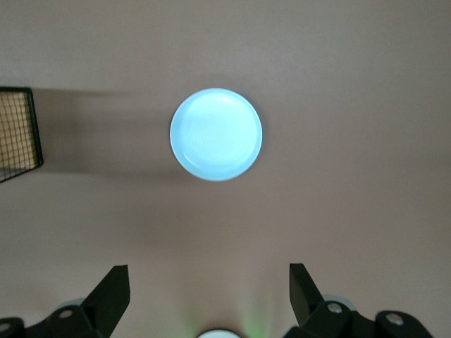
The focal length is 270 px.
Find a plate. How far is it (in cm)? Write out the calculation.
Pixel: (216, 134)
Edges: (215, 88), (215, 180)
Size in pixels = 180 − 88 = 92 px
Real size ≈ 18.6 cm
Depth = focal length × real size / size in pixels = 270 × 18.6 / 92 = 54.6 cm
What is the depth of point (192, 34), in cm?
50.4
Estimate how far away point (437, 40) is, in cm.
51.3
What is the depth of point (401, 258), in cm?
65.0
